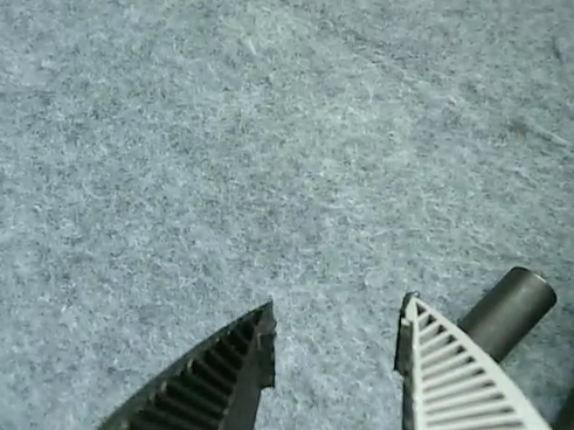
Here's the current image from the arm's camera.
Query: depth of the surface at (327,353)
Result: 0.179 meters
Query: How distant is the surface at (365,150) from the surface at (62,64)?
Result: 0.125 meters
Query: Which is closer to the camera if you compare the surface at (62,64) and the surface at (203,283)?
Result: The surface at (203,283)
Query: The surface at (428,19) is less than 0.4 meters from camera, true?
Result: Yes
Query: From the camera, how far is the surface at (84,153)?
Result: 0.206 meters
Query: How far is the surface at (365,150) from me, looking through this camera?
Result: 0.201 meters
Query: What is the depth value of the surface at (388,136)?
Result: 0.202 meters
